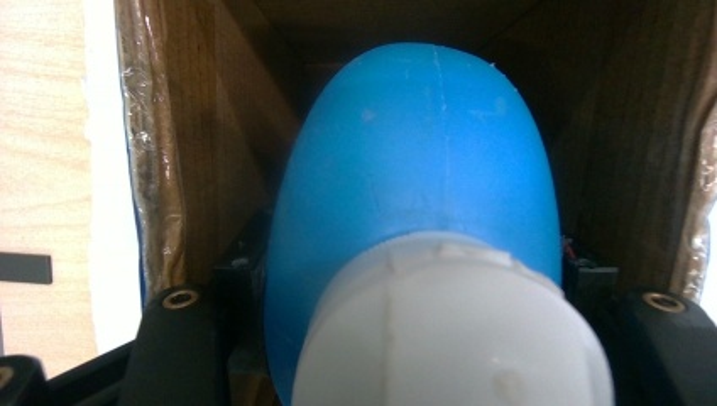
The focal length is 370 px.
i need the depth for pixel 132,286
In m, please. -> Depth: 0.246 m.
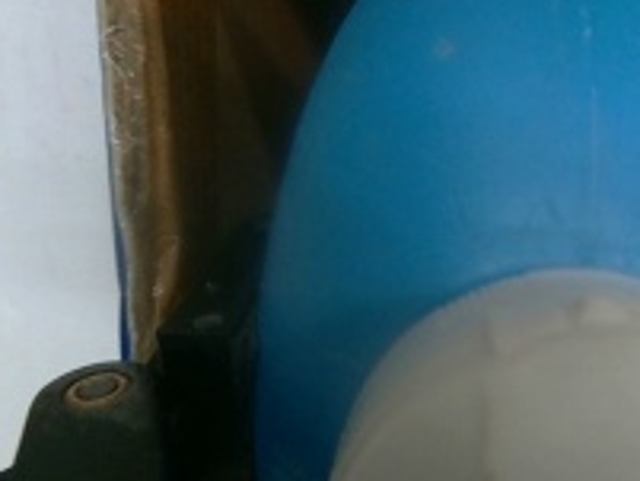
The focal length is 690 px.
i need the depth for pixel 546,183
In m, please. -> Depth: 0.066 m.
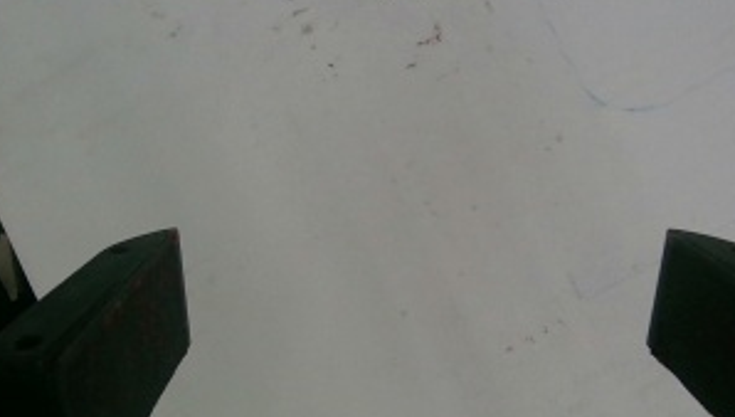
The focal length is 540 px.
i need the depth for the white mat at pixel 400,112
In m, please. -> Depth: 0.281 m.
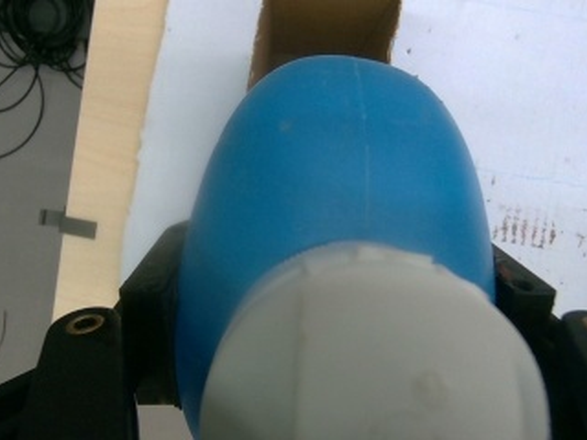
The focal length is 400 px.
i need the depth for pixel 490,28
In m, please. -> Depth: 0.451 m.
